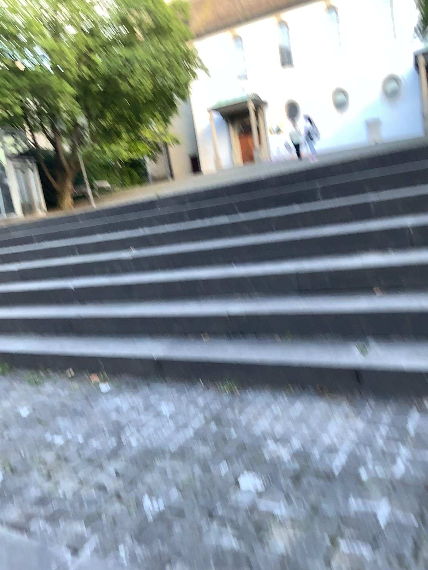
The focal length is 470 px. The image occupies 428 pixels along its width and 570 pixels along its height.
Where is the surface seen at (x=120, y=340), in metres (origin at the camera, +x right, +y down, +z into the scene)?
(-0.62, 0.42, 3.20)

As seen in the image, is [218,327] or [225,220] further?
[225,220]

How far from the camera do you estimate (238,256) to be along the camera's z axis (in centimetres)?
349

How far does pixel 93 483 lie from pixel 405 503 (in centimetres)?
111

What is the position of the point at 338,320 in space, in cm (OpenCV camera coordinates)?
(65, 22, 246)

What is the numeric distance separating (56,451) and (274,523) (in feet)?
3.75

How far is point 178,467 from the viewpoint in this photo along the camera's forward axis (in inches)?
71.5

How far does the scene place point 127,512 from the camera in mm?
1588

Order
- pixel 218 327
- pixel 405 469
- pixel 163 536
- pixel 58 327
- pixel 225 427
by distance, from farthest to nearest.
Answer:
pixel 58 327
pixel 218 327
pixel 225 427
pixel 405 469
pixel 163 536

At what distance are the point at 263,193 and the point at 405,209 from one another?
1431 millimetres

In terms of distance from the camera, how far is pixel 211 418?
2195 mm

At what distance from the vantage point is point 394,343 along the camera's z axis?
7.27 ft

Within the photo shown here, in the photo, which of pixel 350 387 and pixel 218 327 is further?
pixel 218 327

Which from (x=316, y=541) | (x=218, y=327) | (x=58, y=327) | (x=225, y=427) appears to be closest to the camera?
(x=316, y=541)

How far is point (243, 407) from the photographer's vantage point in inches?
88.8

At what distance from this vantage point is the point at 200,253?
378cm

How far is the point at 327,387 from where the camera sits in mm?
2209

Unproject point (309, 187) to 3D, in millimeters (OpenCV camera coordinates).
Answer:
(816, -773, 3998)

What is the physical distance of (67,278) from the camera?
174 inches

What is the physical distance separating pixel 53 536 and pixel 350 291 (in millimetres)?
1829

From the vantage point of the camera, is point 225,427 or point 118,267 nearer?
point 225,427

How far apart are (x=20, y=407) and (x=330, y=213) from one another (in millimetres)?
2448

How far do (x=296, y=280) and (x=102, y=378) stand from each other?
4.47 feet
